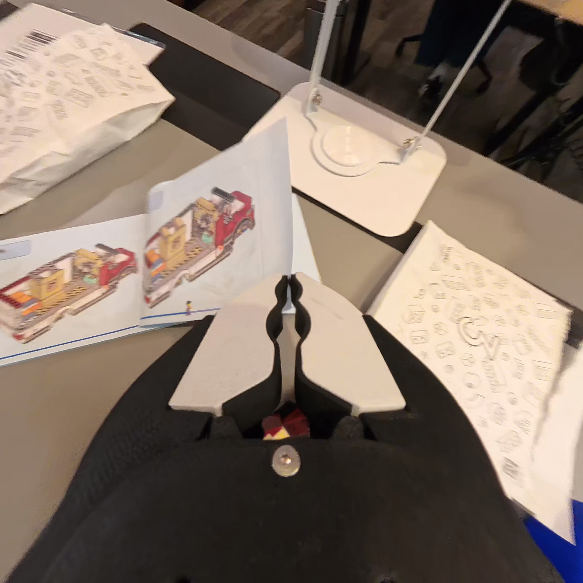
> If you measured from the camera, how much farther would the spot at (x=483, y=244) be than the spot at (x=46, y=392)? [cm] Digits only.
7.2
> Estimate the true distance between the spot at (x=483, y=244) and the spot at (x=479, y=125). [cm] Digits only.
183.0
> Distance of the spot at (x=128, y=341) from the lens? [cm] Digits only.
22.5
> How much further away from here is the spot at (x=479, y=125) than the spot at (x=70, y=114)? [cm] Digits only.
126.0
> Kindly provide the distance between the spot at (x=144, y=328) and the spot at (x=46, y=392). [cm] Digits only.
9.1
